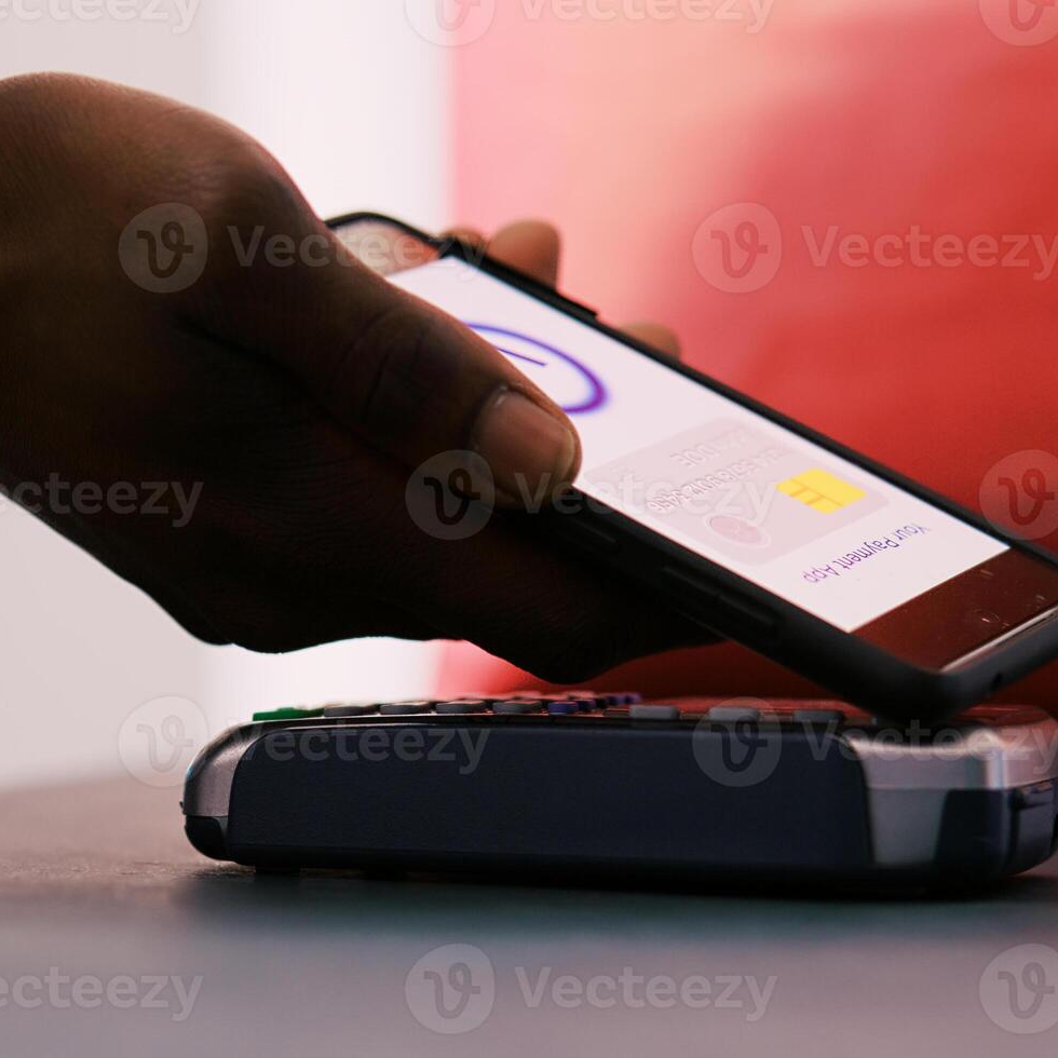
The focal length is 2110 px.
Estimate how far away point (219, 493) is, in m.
0.43
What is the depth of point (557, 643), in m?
0.45
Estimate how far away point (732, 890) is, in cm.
35.1
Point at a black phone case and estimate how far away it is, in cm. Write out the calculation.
Pixel: (768, 611)
Edge pixels: (334, 226), (995, 689)
Apparent size = √((995 - 334)² + (689 - 226)²) = 807 px
Real size ≈ 14.0 cm
Distance from the camera = focal length × real size / apparent size = 2110 × 14.0 / 807 = 36.6 cm
